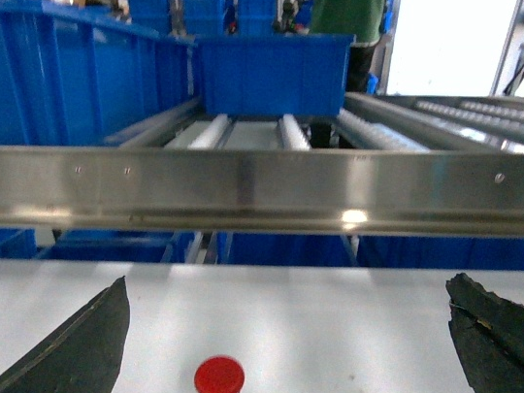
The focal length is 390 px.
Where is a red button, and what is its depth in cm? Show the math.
Position in the image: (219, 376)
Edge pixels: (195, 378), (244, 378)
Apparent span = 244 - 195 = 49 px
Actual span ≈ 3.7 cm
Distance = focal length * actual span / apparent span = 390 * 3.7 / 49 = 29.4 cm
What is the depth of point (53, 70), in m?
0.433
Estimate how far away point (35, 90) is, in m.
0.422
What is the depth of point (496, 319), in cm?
8.2
